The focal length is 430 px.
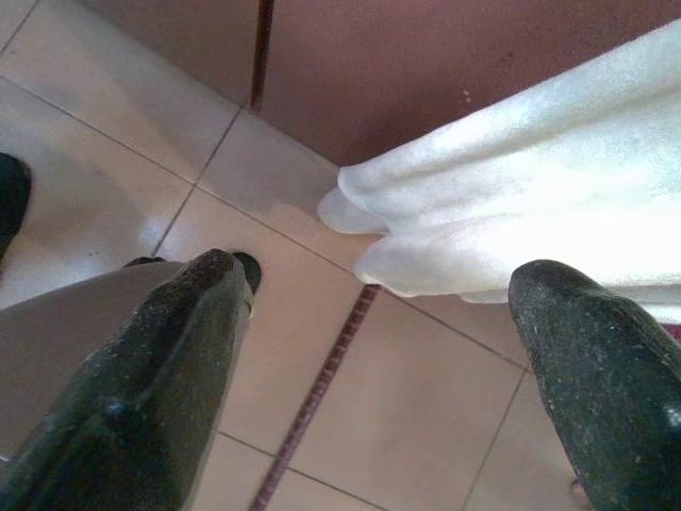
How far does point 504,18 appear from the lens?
22.8 centimetres

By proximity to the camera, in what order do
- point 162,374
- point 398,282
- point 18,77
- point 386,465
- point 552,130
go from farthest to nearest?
point 386,465 > point 18,77 > point 398,282 > point 552,130 > point 162,374

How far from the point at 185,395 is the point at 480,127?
0.192 m

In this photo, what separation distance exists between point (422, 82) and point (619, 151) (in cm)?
19.0

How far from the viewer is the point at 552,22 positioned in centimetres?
21.4

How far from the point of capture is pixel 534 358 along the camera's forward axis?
9.1 cm

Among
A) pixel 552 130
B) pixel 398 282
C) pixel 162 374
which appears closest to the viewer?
pixel 162 374

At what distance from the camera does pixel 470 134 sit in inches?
8.73

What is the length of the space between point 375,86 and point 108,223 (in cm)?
42.6

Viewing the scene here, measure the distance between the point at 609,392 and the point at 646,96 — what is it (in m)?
0.121

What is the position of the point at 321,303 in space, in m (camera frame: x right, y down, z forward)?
(-0.029, 0.082, 0.648)

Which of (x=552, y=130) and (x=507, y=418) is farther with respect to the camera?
(x=507, y=418)

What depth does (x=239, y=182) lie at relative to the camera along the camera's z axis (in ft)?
2.041

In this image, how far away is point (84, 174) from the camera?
0.579 meters

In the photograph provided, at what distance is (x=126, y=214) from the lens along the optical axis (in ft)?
1.937

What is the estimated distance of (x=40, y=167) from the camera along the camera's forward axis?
569 mm

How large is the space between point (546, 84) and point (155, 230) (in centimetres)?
54.9

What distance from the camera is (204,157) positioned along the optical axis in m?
0.610

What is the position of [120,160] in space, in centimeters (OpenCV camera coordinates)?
(-30.3, -12.3, 58.8)

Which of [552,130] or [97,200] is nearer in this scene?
[552,130]

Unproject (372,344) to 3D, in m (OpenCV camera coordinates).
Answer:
(0.049, 0.147, 0.666)

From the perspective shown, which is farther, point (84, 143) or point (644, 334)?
point (84, 143)

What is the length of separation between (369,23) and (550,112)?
168mm
